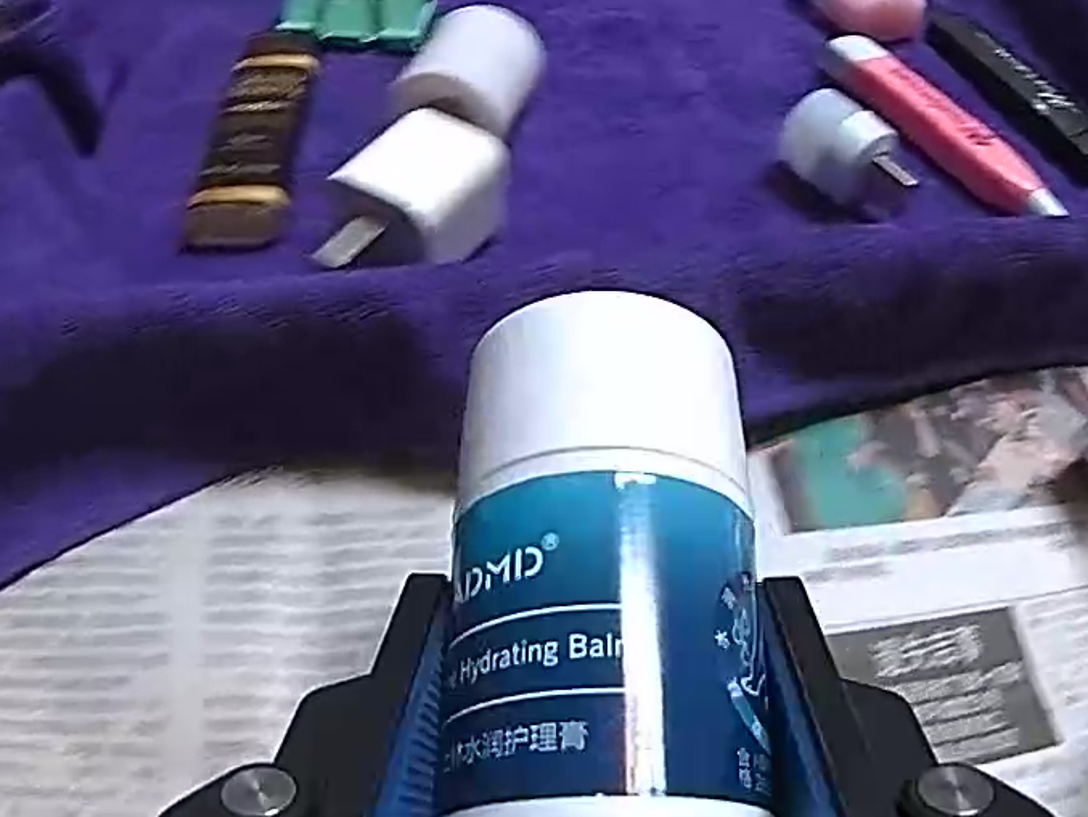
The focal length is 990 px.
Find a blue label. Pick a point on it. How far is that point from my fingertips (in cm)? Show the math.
Where the fingertips would meet: at (600, 613), depth ≈ 13.1 cm
Blue label: at (603, 632), depth ≈ 9.1 cm
Ahead = object depth - fingertip depth = 9.1 - 13.1 = -4.0 cm
Right of the fingertips ≈ 0.0 cm
Down from the fingertips ≈ -0.9 cm
Straight-line distance = √(ahead² + right² + down²) = √((-4.0)² + 0.0² + (-0.9)²) = 4.1 cm
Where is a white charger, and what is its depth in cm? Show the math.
Pixel: (425, 190)
Edge pixels: (335, 189), (505, 181)
Size in pixels = √((505 - 335)² + (189 - 181)²) = 170 px
Physical size ≈ 3.6 cm
Depth = focal length × physical size / size in pixels = 990 × 3.6 / 170 = 21.0 cm
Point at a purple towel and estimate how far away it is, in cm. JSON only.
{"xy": [76, 372], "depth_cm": 15.3}
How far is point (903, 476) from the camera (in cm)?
19.4
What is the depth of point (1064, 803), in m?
0.149
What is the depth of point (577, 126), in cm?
25.4
